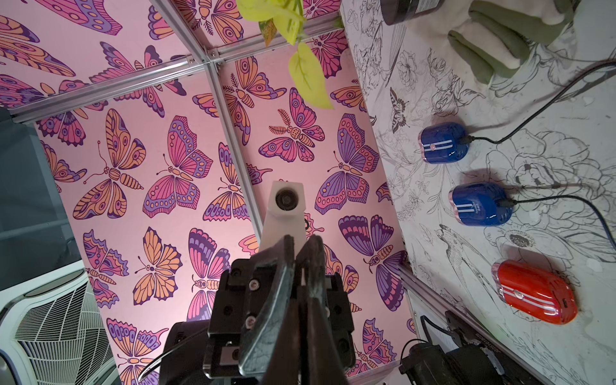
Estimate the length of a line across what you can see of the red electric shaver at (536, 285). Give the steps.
True size ≈ 5.3 cm
Opposite edges: (524, 312), (544, 270)
Size in pixels = sqrt((544 - 524)^2 + (312 - 270)^2) = 47 px
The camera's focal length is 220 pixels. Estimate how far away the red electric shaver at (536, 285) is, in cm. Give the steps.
Depth = focal length * true size / size in pixels = 220 * 5.3 / 47 = 24.8 cm
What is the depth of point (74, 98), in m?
0.61
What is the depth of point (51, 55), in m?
0.49
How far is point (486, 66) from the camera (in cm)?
23.2
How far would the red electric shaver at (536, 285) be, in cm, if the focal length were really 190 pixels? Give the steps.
Depth = focal length * true size / size in pixels = 190 * 5.3 / 47 = 21.4 cm
